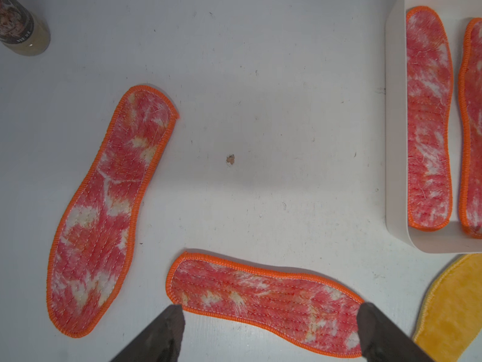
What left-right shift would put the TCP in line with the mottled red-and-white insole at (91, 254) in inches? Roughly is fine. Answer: 7 inches to the left
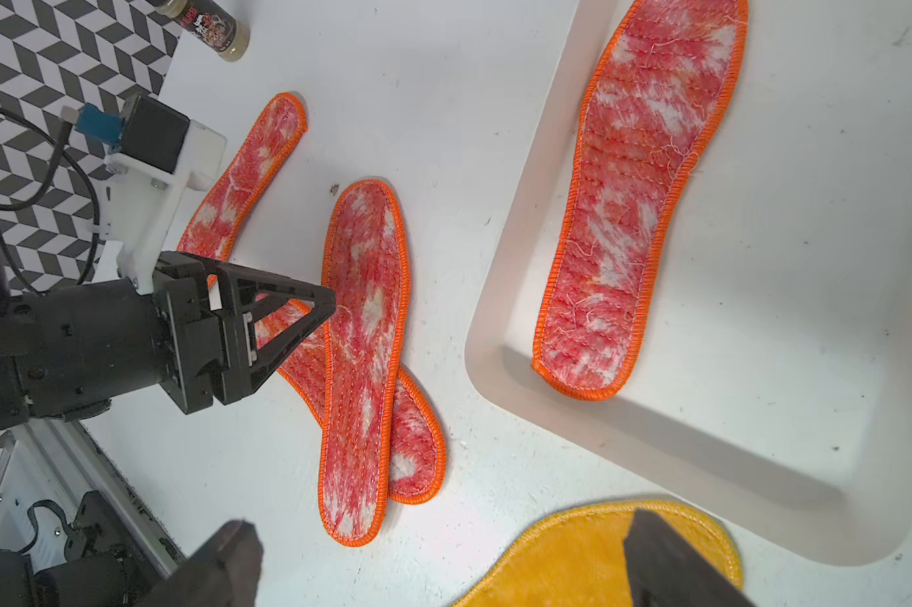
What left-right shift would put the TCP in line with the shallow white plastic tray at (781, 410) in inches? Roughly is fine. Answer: 7 inches to the right
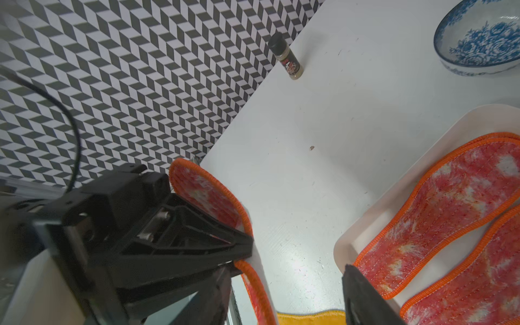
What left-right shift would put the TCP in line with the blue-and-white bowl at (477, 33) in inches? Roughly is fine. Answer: 12 inches to the right
